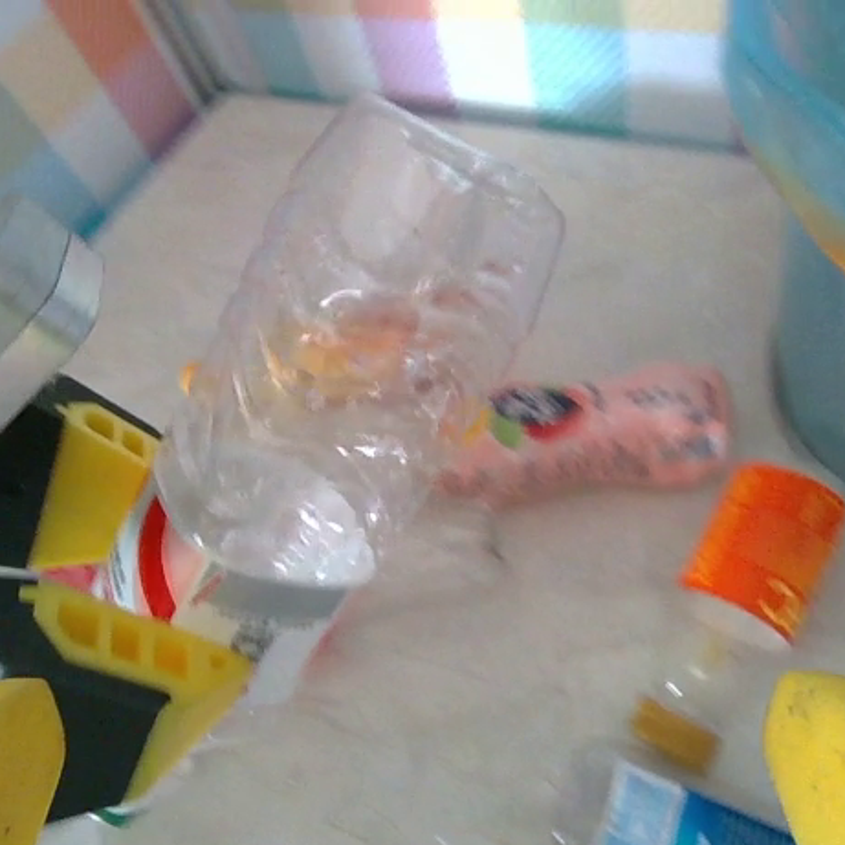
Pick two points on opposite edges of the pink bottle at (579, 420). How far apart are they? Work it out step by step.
Physical span ≈ 6.1 cm
Opposite edges: (576, 384), (587, 486)
Span in pixels = √((587 - 576)² + (486 - 384)²) = 103 px
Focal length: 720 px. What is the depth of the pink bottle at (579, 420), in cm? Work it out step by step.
Depth = focal length · physical span / span in pixels = 720 · 6.1 / 103 = 42.6 cm
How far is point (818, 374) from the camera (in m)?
0.335
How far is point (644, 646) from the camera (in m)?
0.391
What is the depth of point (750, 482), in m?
0.359
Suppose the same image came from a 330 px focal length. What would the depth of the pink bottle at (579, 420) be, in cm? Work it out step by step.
Depth = focal length · physical span / span in pixels = 330 · 6.1 / 103 = 19.5 cm
